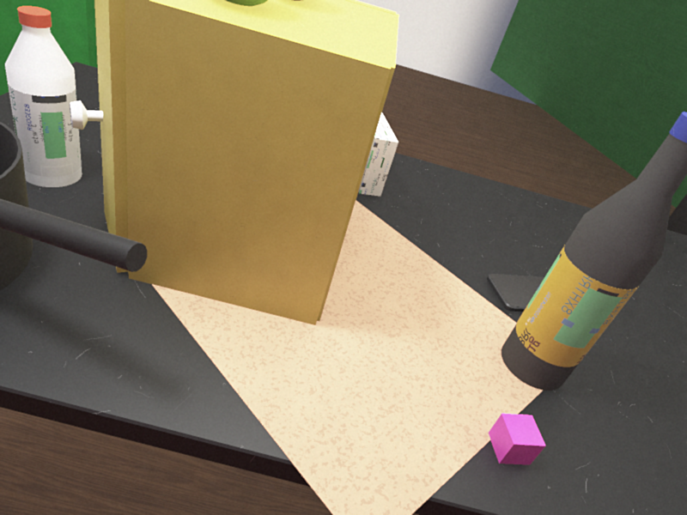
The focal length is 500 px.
### Is pixel (187, 118) nearer than 80 cm to the camera or not?
A) Yes
B) No
A

### pixel (19, 86) further than 100 cm from cam
A) Yes
B) No
B

### Depth reading at the bottle at (43, 103)?
A) 37.5 cm
B) 56.5 cm
B

### the depth at the cube at (516, 439)?
A) 44.8 cm
B) 27.2 cm
C) 16.6 cm
A

### For this image, determine the depth of pixel (166, 274).
A) 25.6 cm
B) 52.6 cm
B

